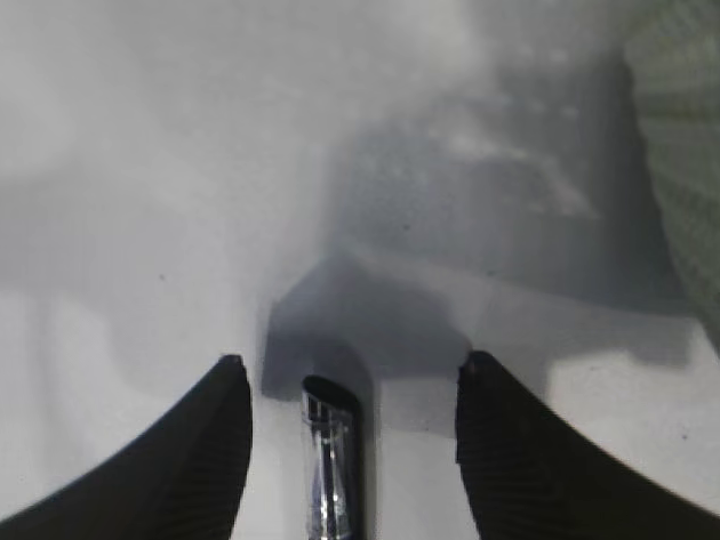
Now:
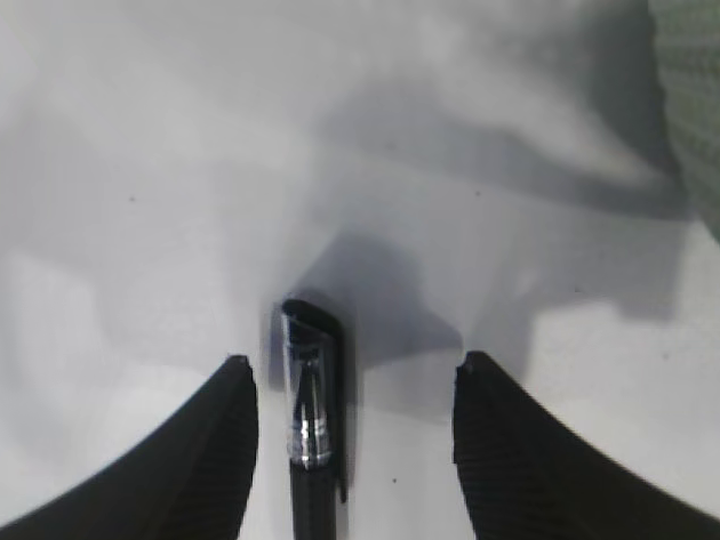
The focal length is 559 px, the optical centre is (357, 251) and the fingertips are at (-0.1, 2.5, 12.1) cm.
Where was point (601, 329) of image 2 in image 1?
[618, 379]
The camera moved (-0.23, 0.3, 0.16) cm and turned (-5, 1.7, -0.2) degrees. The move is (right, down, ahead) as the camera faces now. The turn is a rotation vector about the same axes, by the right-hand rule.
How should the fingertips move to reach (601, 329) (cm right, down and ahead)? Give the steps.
In image 1: (618, 379)
Lens distortion: small
Corrected for the turn = (618, 379) rotated by (5, -1.7, 0.2) degrees = (594, 328)
Disparity in x = 594 - 601 = -7 px, too small to triangulate
Depth ≈ 11.6 cm
Right of the camera = (x - centre x) * depth / focal length = (601 - 357) * 11.6 / 559 = 5.1 cm
Down from the camera = (y - centre y) * depth / focal length = (329 - 251) * 11.6 / 559 = 1.6 cm
From the fingertips = (right, down, depth) - fingertips = (5.1, 1.6, 11.6) - (-0.1, 2.5, 12.1) = (5.2, -0.9, -0.5) cm
Between the fingers? no
